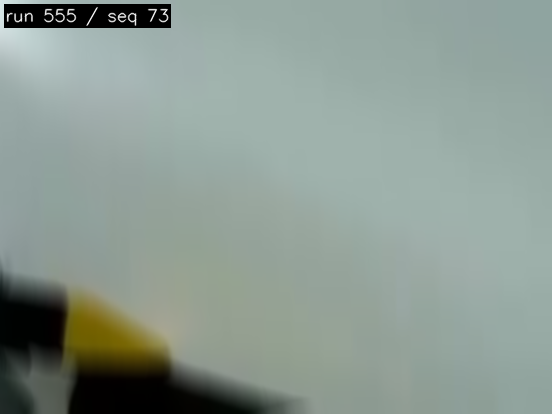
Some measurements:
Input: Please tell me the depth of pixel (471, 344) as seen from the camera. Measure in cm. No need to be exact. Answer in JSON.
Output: {"result_cm": 12}
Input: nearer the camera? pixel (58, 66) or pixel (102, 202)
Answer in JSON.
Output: {"result": "pixel (102, 202)"}
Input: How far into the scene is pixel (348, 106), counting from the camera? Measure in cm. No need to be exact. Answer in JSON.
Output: {"result_cm": 17}
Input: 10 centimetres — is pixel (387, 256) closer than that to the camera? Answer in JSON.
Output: {"result": false}
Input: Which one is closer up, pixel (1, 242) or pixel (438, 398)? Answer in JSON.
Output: {"result": "pixel (438, 398)"}
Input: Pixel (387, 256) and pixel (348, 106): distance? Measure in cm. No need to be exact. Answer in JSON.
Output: {"result_cm": 7}
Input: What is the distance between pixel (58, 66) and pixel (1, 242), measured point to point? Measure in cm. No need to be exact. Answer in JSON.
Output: {"result_cm": 14}
